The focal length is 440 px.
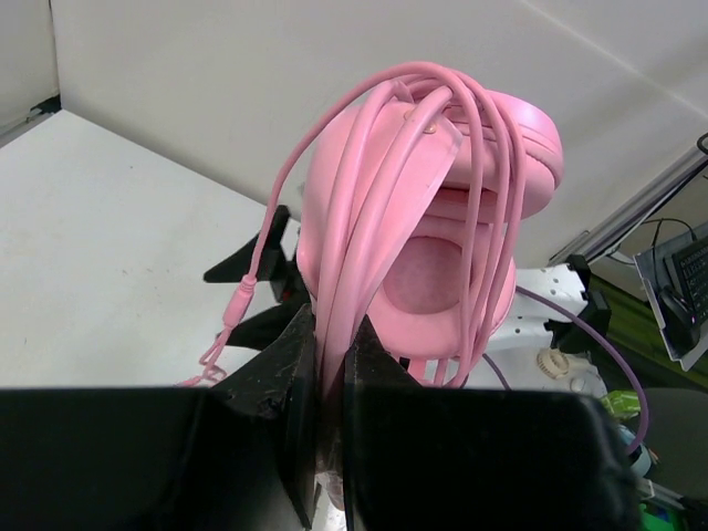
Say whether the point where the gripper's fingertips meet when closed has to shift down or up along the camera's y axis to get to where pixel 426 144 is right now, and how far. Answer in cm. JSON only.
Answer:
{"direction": "up", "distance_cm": 5.0}

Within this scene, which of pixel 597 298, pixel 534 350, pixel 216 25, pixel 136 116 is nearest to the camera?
pixel 597 298

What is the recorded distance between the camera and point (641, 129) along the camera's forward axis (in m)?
0.658

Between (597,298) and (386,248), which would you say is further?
(597,298)

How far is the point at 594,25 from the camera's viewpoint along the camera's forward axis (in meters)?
0.579

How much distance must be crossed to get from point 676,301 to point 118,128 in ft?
3.508

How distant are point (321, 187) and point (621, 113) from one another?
702 mm

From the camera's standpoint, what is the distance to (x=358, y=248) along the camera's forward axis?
0.104 metres

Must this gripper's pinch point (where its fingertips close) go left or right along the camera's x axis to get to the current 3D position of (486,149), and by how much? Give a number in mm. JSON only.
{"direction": "right", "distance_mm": 51}

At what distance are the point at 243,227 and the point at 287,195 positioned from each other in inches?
4.57

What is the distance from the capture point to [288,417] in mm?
60

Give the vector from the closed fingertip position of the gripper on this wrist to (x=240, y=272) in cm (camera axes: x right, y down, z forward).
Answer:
(-12.1, -1.3, 33.6)

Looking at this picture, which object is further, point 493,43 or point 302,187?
point 302,187

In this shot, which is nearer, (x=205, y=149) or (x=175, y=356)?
(x=175, y=356)

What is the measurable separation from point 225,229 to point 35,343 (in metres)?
0.361

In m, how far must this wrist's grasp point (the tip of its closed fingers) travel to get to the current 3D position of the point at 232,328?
0.294

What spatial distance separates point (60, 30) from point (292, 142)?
45.2 cm

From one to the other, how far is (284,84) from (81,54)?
39.5 centimetres

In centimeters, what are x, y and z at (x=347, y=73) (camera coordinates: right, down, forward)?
(-1.0, -31.8, 70.3)

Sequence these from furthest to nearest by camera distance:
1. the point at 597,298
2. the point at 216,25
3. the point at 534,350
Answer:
the point at 534,350, the point at 216,25, the point at 597,298

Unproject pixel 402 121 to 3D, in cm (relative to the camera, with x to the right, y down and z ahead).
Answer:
(1.3, -4.1, 11.9)

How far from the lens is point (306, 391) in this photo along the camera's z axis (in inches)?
2.99

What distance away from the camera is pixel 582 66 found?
0.617 metres

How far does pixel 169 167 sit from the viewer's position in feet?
2.876

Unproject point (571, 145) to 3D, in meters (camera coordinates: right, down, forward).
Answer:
(0.353, -0.201, 0.700)

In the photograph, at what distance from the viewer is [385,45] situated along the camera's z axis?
65.9cm

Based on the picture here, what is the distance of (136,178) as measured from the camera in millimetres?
824
